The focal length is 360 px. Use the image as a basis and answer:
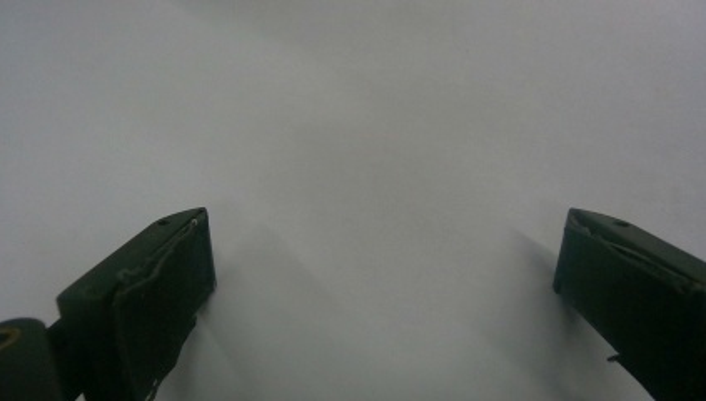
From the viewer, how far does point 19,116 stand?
0.128 metres

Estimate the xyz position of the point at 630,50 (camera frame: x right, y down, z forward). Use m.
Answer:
(0.107, -0.058, 0.139)

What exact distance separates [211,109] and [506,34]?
0.118 m

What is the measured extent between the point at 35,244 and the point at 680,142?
20.6 cm

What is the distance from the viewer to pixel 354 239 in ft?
0.351

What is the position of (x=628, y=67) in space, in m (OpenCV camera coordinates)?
(0.104, -0.050, 0.136)

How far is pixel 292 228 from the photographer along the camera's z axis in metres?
0.109

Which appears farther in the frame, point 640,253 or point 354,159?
point 354,159

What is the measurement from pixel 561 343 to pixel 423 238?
1.75 inches

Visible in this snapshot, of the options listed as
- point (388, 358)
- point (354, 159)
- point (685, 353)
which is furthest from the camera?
point (354, 159)

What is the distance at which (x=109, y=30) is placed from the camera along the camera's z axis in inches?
5.78

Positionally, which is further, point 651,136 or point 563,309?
point 651,136

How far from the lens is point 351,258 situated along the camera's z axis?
0.344 ft

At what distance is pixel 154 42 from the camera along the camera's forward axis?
0.471 ft

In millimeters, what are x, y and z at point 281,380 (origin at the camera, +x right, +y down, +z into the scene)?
(-18, 45, 91)

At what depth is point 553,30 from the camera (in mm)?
145

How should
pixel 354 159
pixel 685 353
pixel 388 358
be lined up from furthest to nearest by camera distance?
1. pixel 354 159
2. pixel 388 358
3. pixel 685 353

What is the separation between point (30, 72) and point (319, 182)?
12.2cm

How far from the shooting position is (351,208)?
11.2 cm

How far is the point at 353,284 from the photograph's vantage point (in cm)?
10.1

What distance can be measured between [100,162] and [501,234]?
0.426 ft

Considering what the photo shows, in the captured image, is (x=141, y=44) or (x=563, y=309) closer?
(x=563, y=309)

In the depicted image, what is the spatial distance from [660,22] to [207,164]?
0.604 feet
